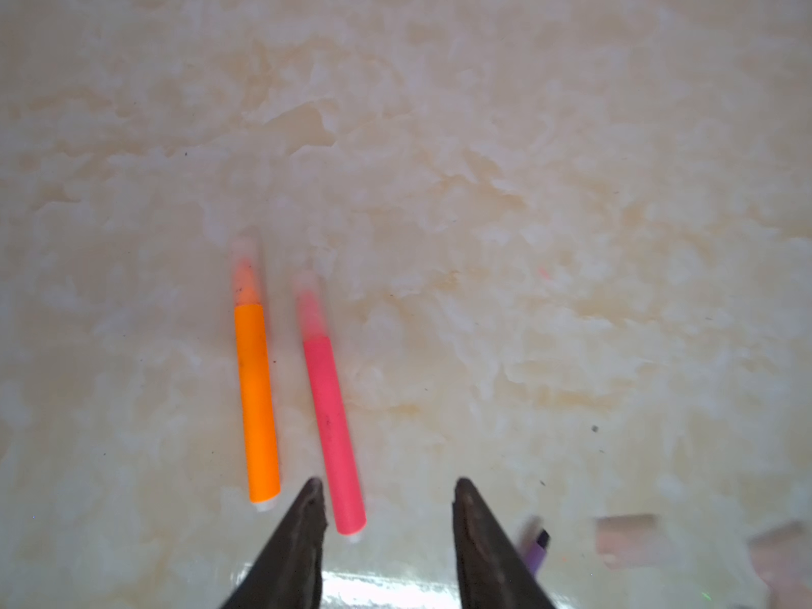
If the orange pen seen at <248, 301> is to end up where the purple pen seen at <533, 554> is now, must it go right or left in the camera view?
Right.
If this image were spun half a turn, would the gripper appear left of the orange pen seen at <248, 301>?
Yes.
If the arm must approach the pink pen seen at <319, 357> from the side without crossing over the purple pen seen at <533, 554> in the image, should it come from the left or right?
Left.
